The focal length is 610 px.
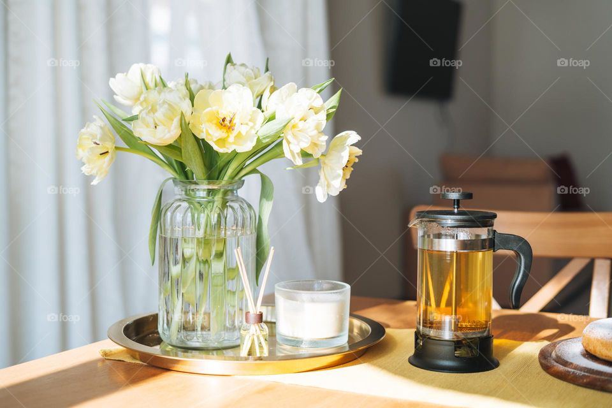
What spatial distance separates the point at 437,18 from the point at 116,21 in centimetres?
131

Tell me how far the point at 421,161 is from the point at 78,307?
4.87ft

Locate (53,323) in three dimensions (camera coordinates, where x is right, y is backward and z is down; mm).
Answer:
(-625, -1517, 296)

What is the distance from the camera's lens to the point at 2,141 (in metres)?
1.42

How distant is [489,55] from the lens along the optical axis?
2.37 m

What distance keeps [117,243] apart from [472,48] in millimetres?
1545

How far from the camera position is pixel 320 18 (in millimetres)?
2521

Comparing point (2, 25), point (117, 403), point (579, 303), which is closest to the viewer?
point (117, 403)

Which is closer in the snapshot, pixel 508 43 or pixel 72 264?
pixel 72 264

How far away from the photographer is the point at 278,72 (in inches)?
94.0

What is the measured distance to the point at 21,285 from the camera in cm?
147

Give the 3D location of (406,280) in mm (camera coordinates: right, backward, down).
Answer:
(428, -2613, 328)

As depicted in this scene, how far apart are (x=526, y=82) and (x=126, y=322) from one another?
186cm

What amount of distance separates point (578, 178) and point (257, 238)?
1.68m

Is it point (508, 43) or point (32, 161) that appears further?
point (508, 43)

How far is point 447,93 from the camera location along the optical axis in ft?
8.07

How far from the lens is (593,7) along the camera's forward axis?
7.17 feet

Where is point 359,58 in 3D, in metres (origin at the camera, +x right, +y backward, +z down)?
(0.23, -2.59, -0.61)

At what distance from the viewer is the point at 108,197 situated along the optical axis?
1655 mm

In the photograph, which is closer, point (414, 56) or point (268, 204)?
point (268, 204)

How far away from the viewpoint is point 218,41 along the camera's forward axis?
208 cm

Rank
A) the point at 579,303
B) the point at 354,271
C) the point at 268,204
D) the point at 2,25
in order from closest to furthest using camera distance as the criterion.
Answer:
the point at 268,204
the point at 2,25
the point at 579,303
the point at 354,271

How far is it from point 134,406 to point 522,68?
6.77 ft
